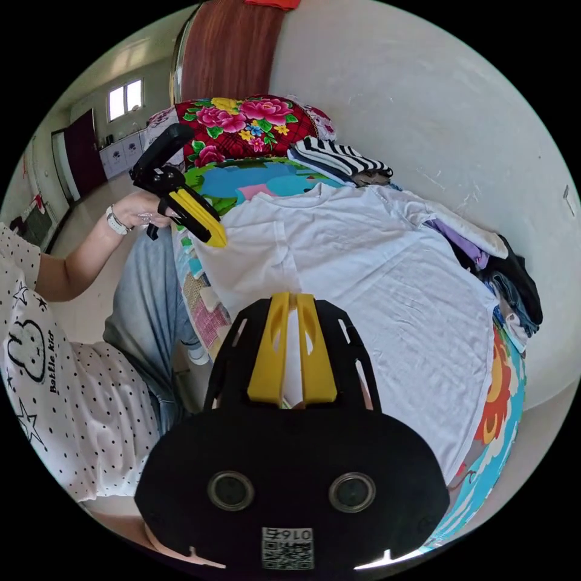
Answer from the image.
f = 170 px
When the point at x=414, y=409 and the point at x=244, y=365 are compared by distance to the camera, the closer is the point at x=244, y=365.
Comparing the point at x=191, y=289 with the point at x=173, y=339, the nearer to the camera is the point at x=191, y=289.
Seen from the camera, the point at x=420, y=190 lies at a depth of 64.6 centimetres.
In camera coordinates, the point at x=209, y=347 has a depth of 25.6 centimetres.
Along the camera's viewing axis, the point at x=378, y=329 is 24.6 centimetres out.
